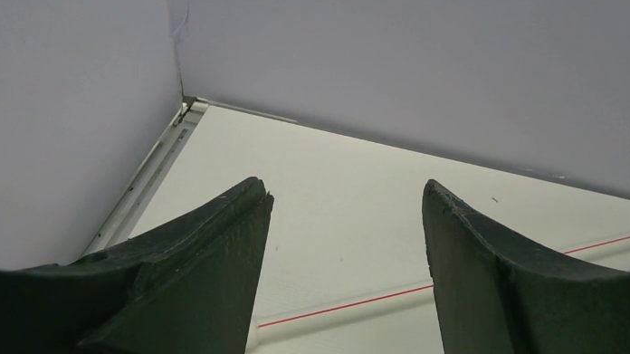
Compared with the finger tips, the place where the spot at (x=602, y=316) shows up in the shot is lower.
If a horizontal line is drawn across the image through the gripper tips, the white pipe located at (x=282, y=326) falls below it.
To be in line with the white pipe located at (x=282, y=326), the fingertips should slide 81 millimetres left.
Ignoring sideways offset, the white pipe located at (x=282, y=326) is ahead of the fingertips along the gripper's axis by 36 millimetres.
